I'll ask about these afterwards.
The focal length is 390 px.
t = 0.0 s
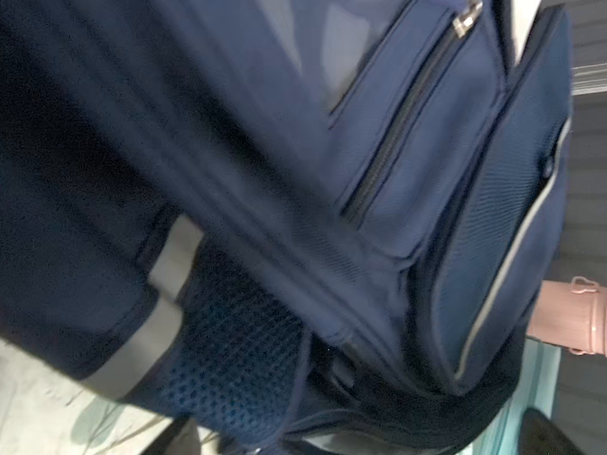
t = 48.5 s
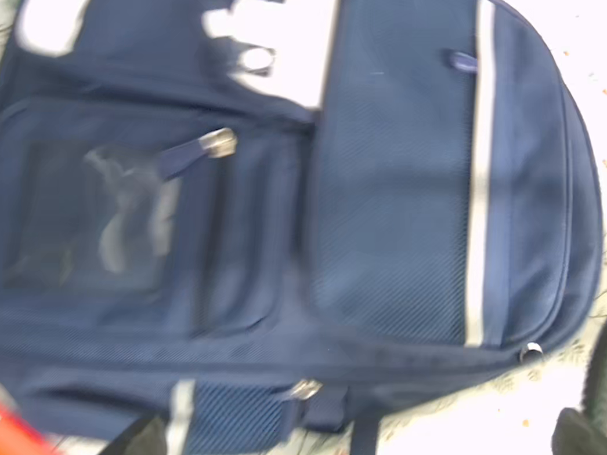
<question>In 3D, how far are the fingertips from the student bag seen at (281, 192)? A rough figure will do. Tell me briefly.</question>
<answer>15 cm from the fingertips.</answer>
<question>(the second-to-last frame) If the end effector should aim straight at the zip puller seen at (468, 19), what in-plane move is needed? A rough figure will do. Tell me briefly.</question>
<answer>Jog 5 cm to the right and 8 cm up.</answer>
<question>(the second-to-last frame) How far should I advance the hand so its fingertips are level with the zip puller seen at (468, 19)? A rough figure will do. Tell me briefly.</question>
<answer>11 cm.</answer>
